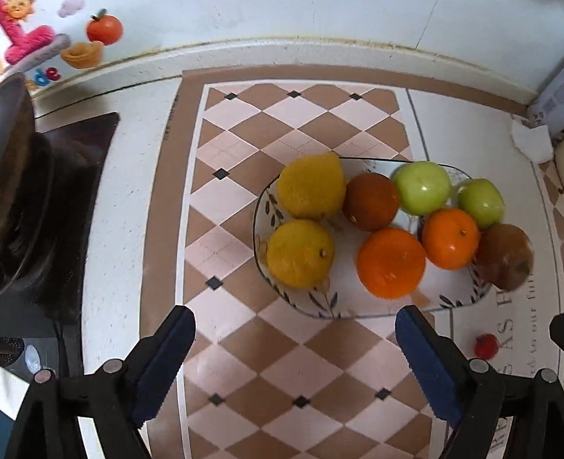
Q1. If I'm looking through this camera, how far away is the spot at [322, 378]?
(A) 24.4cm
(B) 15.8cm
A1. (A)

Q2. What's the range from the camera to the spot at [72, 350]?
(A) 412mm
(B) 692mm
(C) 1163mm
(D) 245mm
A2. (D)

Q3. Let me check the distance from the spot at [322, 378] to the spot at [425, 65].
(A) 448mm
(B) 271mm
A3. (A)

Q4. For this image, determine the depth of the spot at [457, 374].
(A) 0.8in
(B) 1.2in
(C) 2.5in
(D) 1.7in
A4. (C)

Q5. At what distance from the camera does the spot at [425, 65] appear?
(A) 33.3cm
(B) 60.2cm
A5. (A)

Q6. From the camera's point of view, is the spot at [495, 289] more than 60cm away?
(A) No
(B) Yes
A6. (A)

